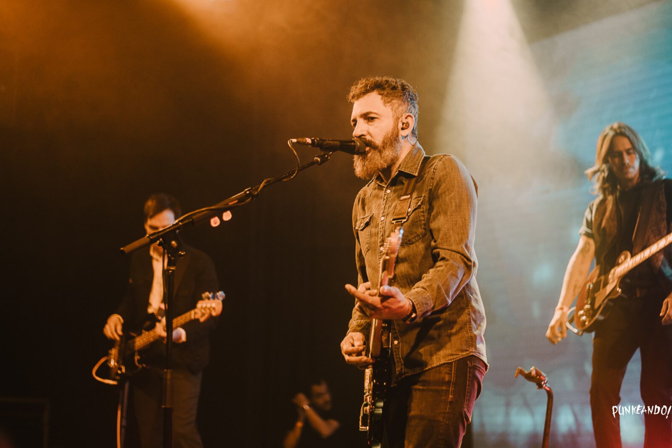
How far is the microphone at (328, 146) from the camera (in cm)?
279.5
